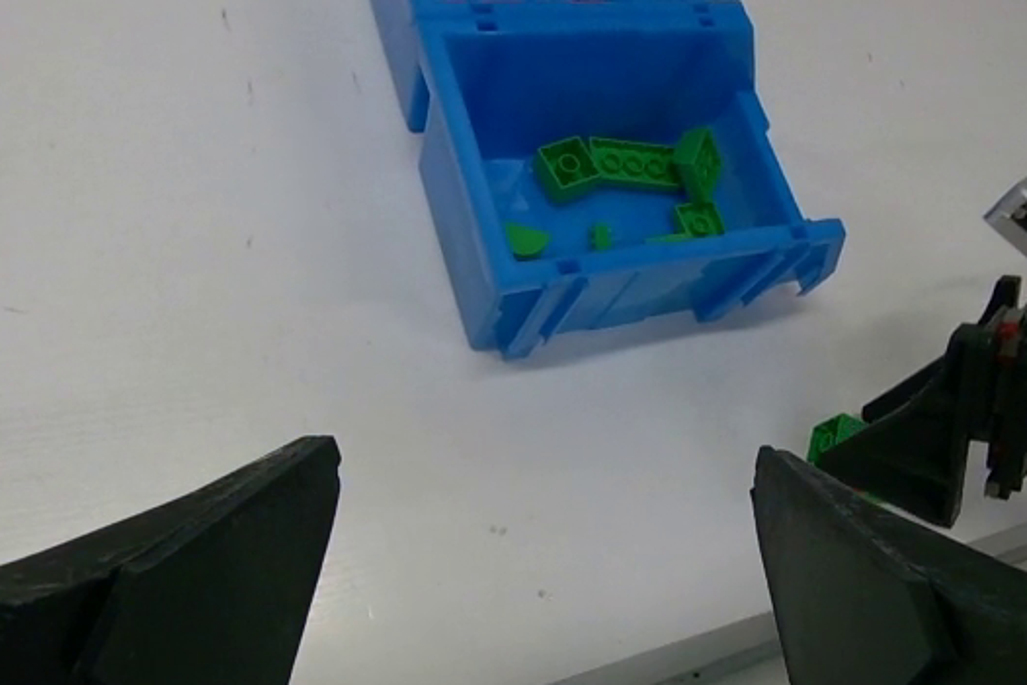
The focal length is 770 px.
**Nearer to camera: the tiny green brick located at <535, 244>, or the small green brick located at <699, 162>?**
The tiny green brick.

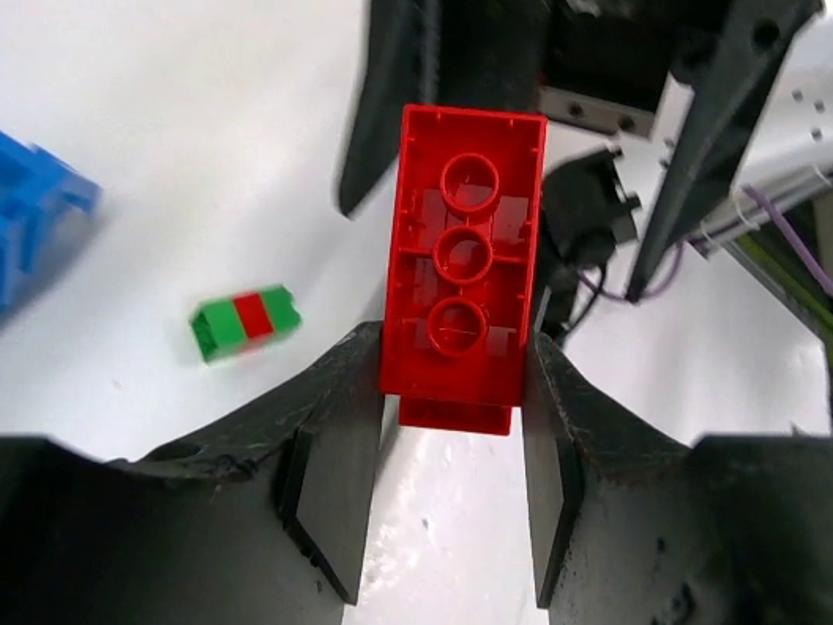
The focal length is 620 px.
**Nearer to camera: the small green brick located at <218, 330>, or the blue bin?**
The blue bin.

